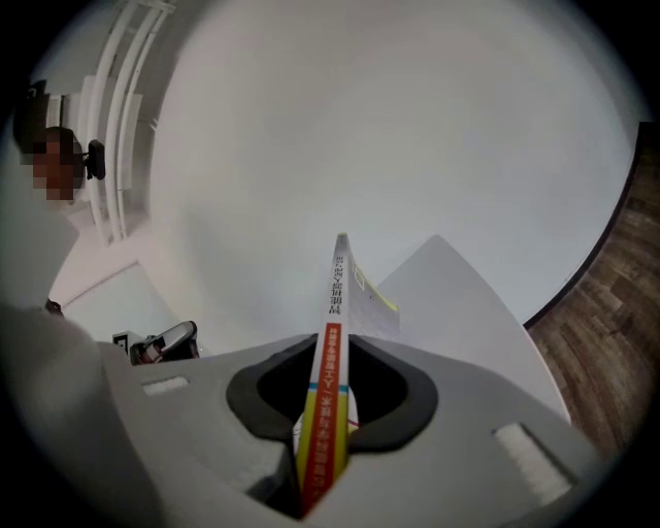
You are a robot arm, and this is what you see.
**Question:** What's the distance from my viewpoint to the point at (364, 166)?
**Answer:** About 39.5 cm.

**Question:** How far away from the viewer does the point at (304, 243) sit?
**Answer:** About 58.9 cm.

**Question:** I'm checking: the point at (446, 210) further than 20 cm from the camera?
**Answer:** Yes.

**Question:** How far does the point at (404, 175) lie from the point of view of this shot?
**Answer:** About 37.2 cm.

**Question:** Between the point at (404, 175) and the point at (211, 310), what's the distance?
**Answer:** About 126.4 cm.

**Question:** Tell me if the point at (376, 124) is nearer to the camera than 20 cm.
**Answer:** No.

